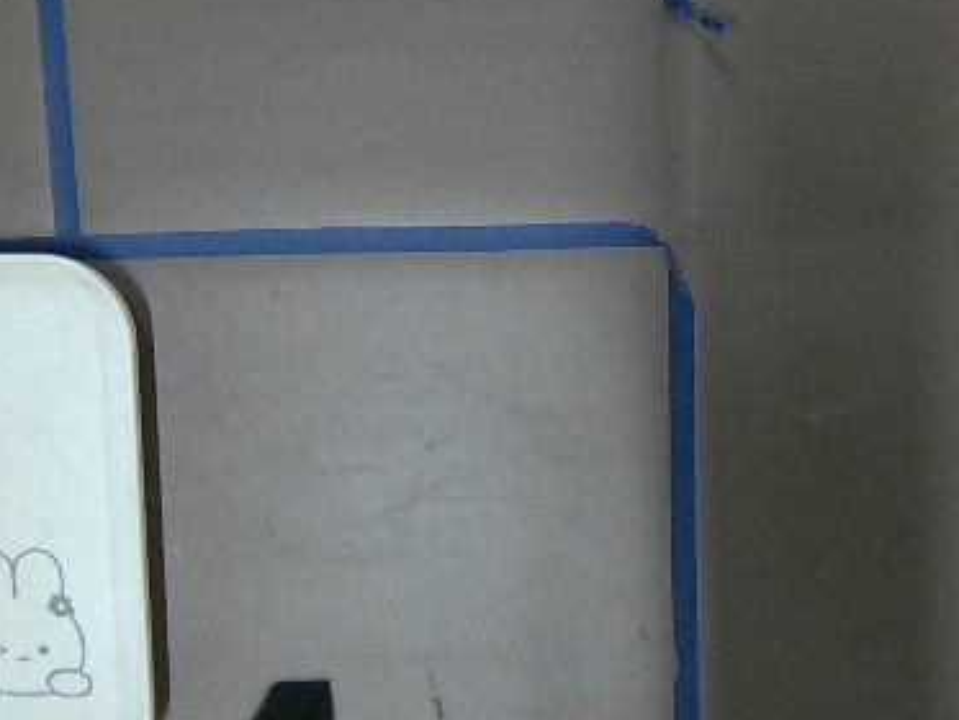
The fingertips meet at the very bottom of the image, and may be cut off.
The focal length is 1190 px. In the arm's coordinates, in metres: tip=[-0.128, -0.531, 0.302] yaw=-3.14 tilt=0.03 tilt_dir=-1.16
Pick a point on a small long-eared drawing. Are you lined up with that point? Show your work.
Small long-eared drawing: at (19, 631)
Where the gripper would land: (665, 356)
Offset right in the picture: about -0.266 m
Offset up in the picture: about -0.109 m
Picture right, in the arm's axes = (cos(yaw), sin(yaw)) = (cos(-3.14), sin(-3.14)) = (-1.000, -0.002)
Picture up, in the arm's axes = (-sin(yaw), cos(yaw)) = (0.002, -1.000)
Move = offset right * picture right + offset up * picture up = -0.266 * (-1.000, -0.002) + (-0.109) * (0.002, -1.000) = (0.266, 0.110) m
Goal = tip + move = (-0.128, -0.531) + (0.266, 0.110) = (0.138, -0.421) m
Length of the move = sqrt(0.266^2 + 0.110^2) = 0.288 m
Lined up (within 0.02 m)? 0.288 >= 0.02, so no
